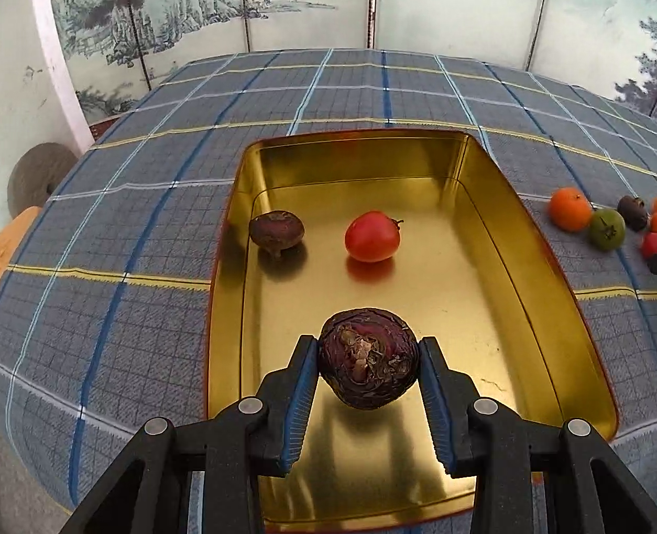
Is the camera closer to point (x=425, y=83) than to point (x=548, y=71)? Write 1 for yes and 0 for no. 1
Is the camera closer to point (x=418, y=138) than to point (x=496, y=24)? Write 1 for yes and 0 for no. 1
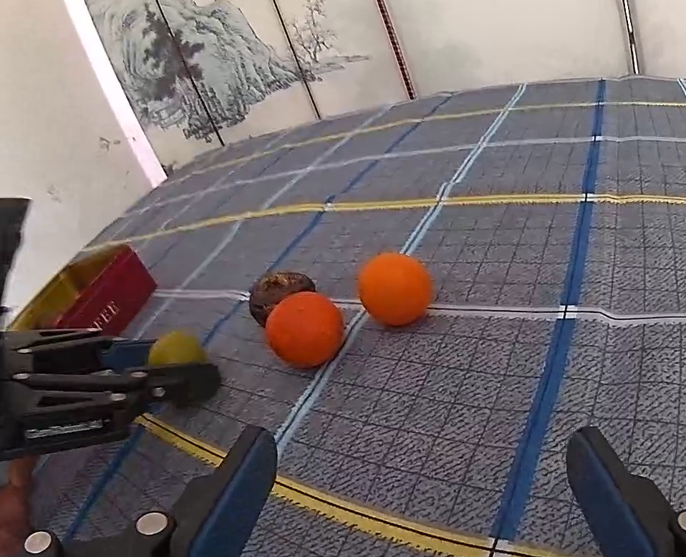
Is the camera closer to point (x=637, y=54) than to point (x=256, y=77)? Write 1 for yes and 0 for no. 1
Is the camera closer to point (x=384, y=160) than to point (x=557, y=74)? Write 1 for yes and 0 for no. 1
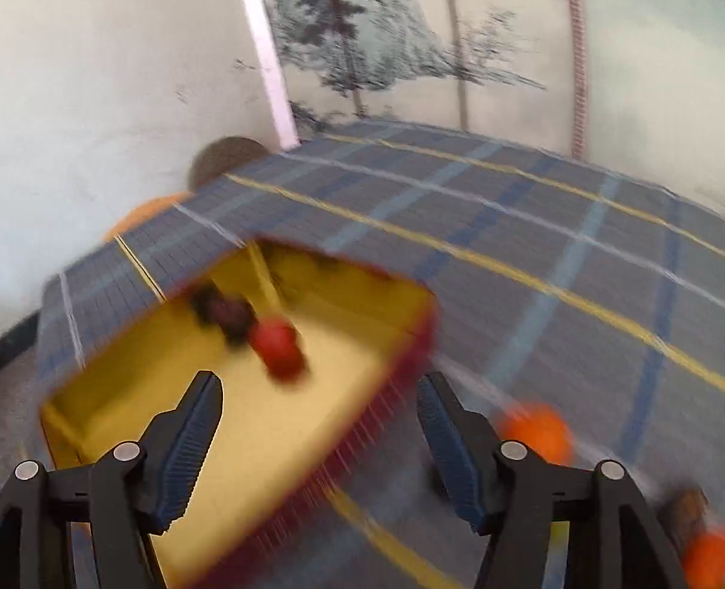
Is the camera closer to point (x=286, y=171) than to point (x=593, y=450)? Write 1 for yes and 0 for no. 0
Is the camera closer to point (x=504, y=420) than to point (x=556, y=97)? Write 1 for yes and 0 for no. 1
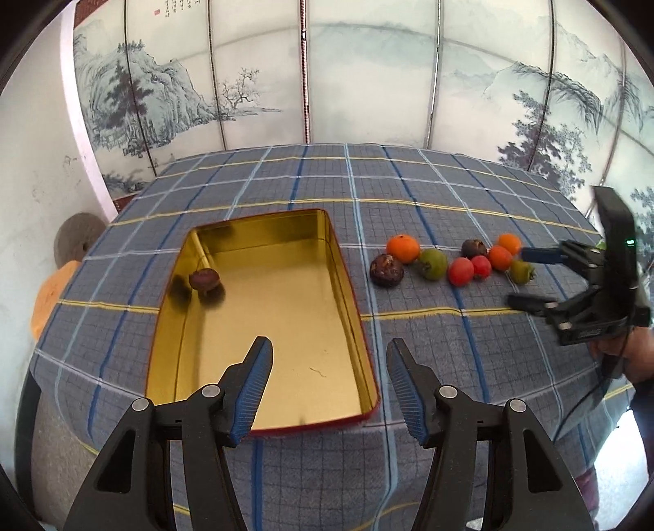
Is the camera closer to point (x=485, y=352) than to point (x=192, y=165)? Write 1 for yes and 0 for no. 1
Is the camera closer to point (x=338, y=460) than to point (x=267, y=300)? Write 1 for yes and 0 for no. 1
